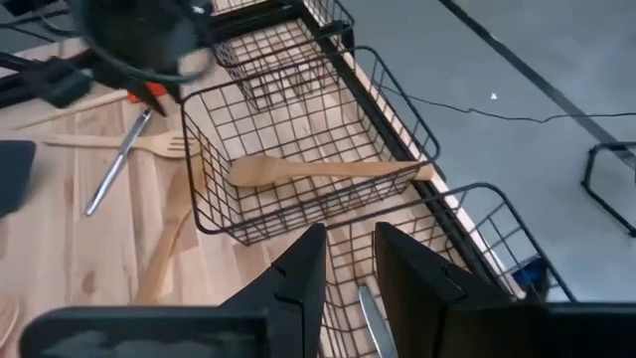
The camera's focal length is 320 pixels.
What's the depth of pixel 118,109 in this frame, in m? No need to be exact. 0.61m.
what is distance of pixel 230,238 to the camera
Measure in m. No need to be exact. Somewhere near 0.45m.
Tell which is farther away: pixel 359,74 or pixel 332,284. The farther one is pixel 359,74.
Please verify whether the lens is less than 3m from pixel 550,184. yep
Which one's further back, pixel 436,107 or pixel 326,191? Pixel 436,107 is the more distant one.
In the actual world, pixel 436,107 is how far from pixel 550,184, in m? No need to be exact. Somewhere around 0.64m.
Now find how far pixel 230,238 is from pixel 332,284. Measure in m. No need to be exact. It comes to 0.16m.
